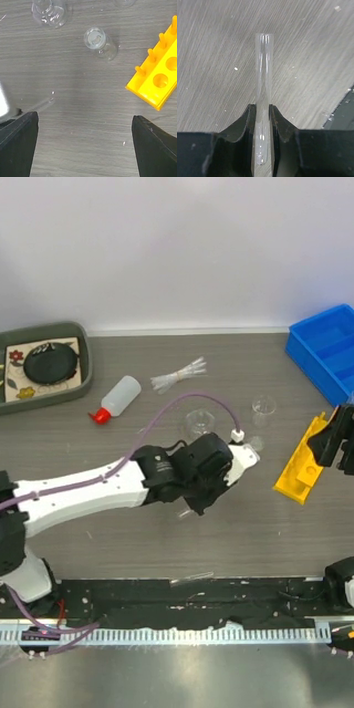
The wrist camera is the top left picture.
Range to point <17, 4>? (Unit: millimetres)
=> 565mm
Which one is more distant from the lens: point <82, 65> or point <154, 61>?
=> point <82, 65>
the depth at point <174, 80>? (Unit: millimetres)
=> 346mm
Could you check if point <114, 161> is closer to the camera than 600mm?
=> yes
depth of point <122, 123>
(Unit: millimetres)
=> 453mm
